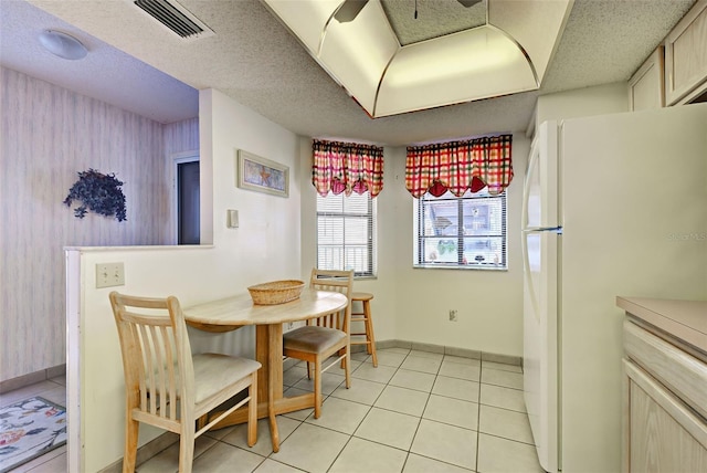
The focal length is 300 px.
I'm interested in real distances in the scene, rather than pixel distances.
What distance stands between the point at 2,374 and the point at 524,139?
15.8ft

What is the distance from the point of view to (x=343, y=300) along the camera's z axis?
2137 millimetres

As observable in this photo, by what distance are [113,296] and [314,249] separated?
2.02m

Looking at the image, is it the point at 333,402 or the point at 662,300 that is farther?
the point at 333,402

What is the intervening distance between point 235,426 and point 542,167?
2387 mm

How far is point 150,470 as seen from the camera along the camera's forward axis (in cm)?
162

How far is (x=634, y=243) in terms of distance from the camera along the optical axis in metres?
1.31

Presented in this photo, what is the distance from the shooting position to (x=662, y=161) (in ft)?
4.17

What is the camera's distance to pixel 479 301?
314cm

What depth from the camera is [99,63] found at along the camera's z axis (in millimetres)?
2254

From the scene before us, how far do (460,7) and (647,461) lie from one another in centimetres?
213

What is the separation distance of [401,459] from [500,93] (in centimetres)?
226

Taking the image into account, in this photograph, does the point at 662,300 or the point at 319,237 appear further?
the point at 319,237

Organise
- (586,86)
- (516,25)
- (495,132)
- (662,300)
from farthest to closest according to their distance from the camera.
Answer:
(495,132) > (586,86) > (516,25) > (662,300)

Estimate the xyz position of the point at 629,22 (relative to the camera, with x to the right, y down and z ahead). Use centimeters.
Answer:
(134, -104, 147)

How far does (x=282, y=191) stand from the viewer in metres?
2.94

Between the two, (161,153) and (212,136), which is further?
(161,153)

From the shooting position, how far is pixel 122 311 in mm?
1396

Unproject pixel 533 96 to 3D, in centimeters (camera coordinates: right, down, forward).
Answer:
(132, -102, 222)

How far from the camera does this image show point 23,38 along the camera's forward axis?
77.8 inches

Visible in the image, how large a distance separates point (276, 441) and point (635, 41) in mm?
2964

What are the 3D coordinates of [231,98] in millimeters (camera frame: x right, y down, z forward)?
(-941, -1060, 2340)

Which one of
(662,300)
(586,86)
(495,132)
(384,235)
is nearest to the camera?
(662,300)
